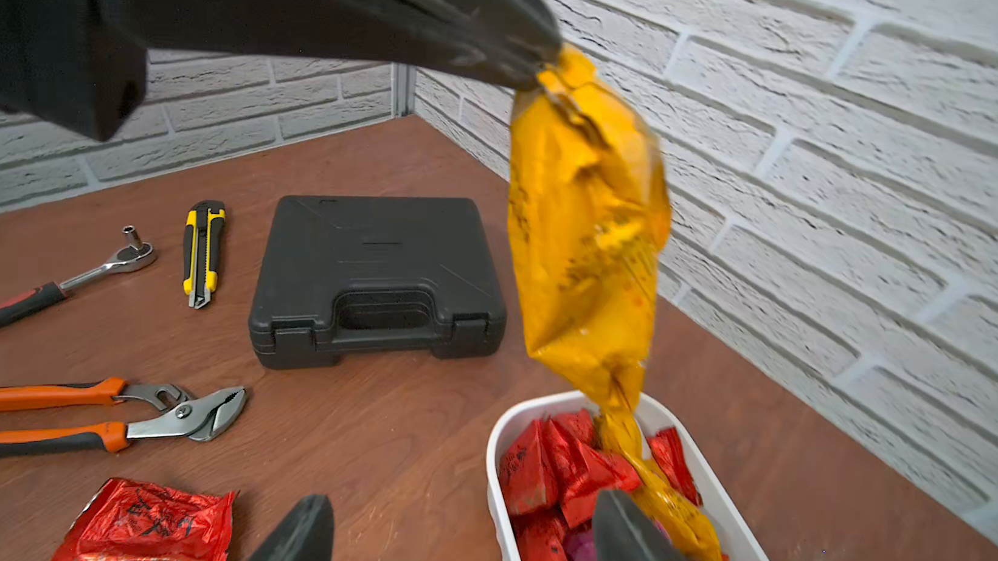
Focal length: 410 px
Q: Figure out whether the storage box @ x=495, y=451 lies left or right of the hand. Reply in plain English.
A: From what I can see, right.
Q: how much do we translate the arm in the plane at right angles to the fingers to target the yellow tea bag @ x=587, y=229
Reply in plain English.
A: 2.8 cm right and 5.5 cm up should do it.
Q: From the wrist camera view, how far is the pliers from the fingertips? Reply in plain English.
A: That's about 34.9 cm.
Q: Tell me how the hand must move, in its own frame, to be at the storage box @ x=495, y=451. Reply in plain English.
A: Using the gripper's own axes, the move from the fingertips to the storage box @ x=495, y=451 is 1.9 cm right, 14.5 cm down and 15.3 cm forward.
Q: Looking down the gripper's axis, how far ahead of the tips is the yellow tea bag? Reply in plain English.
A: 3.1 cm more.
